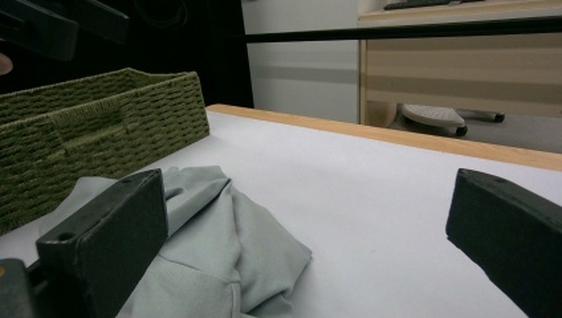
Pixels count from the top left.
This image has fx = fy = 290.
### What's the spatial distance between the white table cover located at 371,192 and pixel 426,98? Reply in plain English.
A straight line from the white table cover located at 371,192 to pixel 426,98 would be 118.9 centimeters long.

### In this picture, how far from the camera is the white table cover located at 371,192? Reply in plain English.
The distance from the camera to the white table cover located at 371,192 comes out to 33.2 centimeters.

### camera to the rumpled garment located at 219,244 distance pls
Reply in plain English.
The distance between the lens and the rumpled garment located at 219,244 is 18.7 centimeters.

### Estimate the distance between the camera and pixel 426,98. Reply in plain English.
The depth at pixel 426,98 is 132.7 centimeters.

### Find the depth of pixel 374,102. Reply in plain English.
The estimated depth of pixel 374,102 from the camera is 159.4 centimeters.

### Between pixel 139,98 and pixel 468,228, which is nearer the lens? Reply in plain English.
Of pixel 468,228 and pixel 139,98, the camera is closer to pixel 468,228.

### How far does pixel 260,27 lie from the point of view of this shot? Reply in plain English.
Judging by eye, pixel 260,27 is 155.7 centimeters from the camera.

